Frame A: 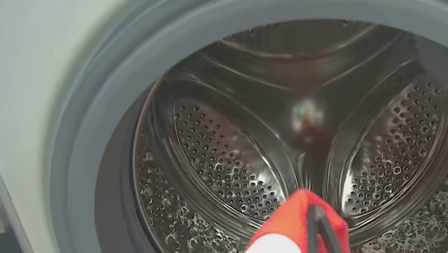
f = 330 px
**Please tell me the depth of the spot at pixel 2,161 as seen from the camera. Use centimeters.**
21.2 centimeters

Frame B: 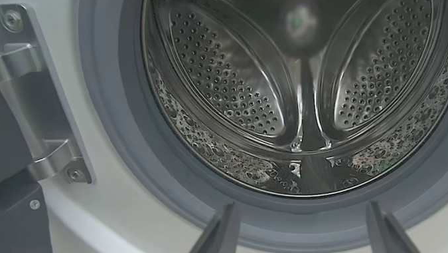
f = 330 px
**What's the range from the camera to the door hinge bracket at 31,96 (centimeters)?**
28.4 centimeters

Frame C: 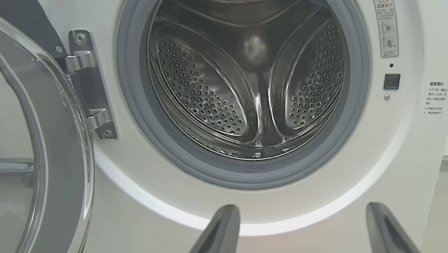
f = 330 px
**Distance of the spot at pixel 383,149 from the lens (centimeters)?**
46.7 centimeters

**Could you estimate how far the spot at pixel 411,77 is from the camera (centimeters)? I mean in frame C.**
41.6 centimeters

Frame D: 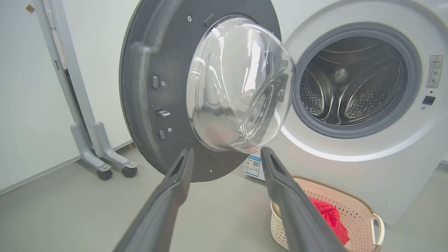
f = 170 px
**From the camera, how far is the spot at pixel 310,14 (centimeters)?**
47.4 centimeters

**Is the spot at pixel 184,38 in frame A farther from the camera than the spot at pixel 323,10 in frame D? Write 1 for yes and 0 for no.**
0

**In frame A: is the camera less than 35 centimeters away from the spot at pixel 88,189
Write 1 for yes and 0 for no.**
1

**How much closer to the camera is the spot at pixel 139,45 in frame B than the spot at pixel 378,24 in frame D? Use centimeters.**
13.1 centimeters

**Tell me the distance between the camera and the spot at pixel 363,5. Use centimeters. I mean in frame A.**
14.8 centimeters

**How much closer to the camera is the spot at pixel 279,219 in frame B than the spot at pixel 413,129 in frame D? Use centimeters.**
13.7 centimeters

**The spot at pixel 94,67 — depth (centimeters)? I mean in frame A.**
18.2 centimeters

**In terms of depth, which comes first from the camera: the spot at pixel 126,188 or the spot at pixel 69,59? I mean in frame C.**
the spot at pixel 69,59

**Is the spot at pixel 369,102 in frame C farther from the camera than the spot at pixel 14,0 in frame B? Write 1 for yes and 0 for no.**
1

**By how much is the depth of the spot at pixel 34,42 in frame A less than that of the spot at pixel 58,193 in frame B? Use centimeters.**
13.0 centimeters

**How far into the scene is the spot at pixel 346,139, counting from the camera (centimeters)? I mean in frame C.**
47.2 centimeters

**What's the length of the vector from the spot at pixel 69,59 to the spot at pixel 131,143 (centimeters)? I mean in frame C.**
13.2 centimeters

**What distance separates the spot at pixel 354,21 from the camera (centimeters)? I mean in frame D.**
44.4 centimeters

